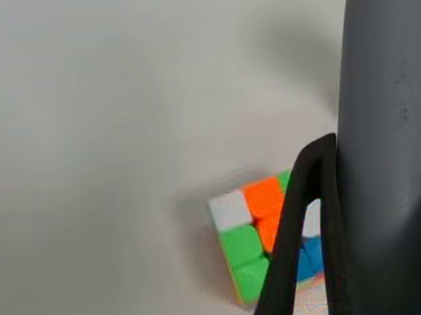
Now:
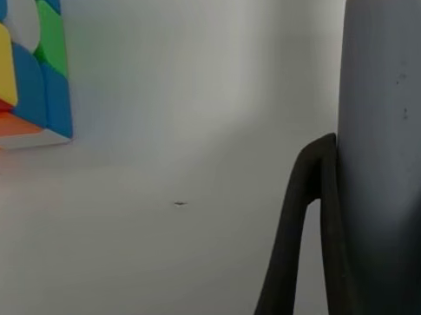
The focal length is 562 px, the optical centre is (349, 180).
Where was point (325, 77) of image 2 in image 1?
out of view
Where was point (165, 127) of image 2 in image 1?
hidden
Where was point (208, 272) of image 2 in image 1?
out of view
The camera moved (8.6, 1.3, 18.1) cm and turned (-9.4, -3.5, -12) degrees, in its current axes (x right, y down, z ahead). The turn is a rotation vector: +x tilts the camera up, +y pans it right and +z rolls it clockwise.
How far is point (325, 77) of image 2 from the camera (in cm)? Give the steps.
Match in image 1: out of view, so can't triangulate
Estimated depth ≈ 17.3 cm
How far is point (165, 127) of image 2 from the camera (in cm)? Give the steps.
Match in image 1: hidden, so can't triangulate
Estimated depth ≈ 16.5 cm
